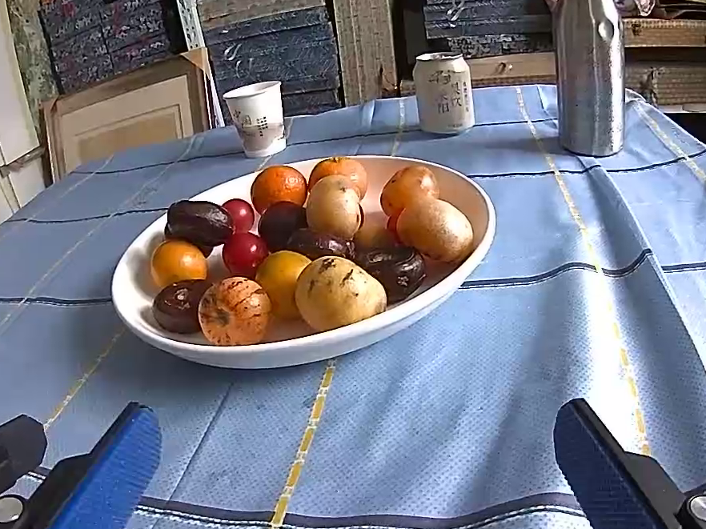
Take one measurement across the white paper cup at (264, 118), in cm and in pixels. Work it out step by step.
Real size ≈ 6.0 cm
Opposite edges: (235, 126), (283, 113)
Apparent size = sqrt((283 - 235)^2 + (126 - 113)^2) = 50 px
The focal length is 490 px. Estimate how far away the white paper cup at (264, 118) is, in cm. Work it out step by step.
Distance from the camera = focal length * real size / apparent size = 490 * 6.0 / 50 = 58.8 cm
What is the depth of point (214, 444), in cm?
21.9
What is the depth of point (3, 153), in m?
1.285
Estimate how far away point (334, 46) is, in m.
1.338
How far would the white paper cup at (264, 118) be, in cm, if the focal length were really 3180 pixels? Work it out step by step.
Distance from the camera = focal length * real size / apparent size = 3180 * 6.0 / 50 = 381.6 cm
